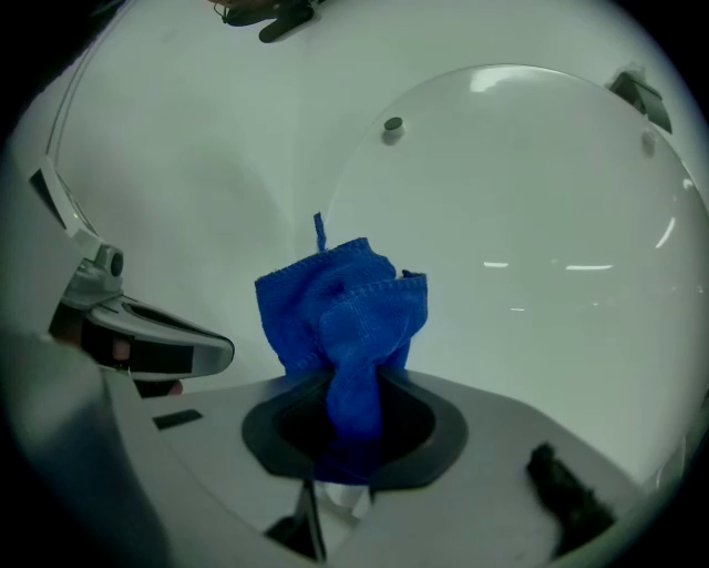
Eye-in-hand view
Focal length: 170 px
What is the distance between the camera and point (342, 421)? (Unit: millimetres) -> 84 mm.
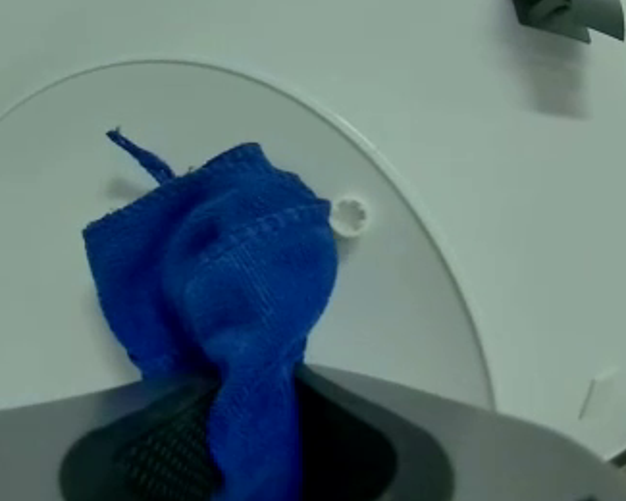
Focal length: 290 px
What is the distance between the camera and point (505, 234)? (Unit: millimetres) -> 381 mm.
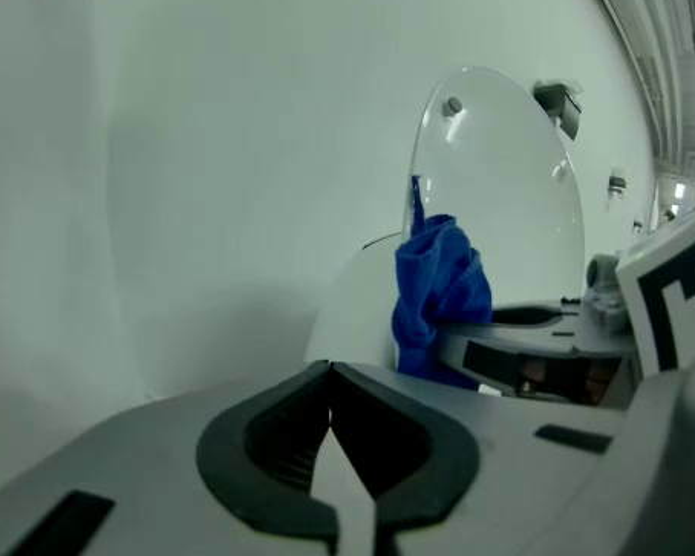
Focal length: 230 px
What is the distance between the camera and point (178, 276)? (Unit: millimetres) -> 377 mm.
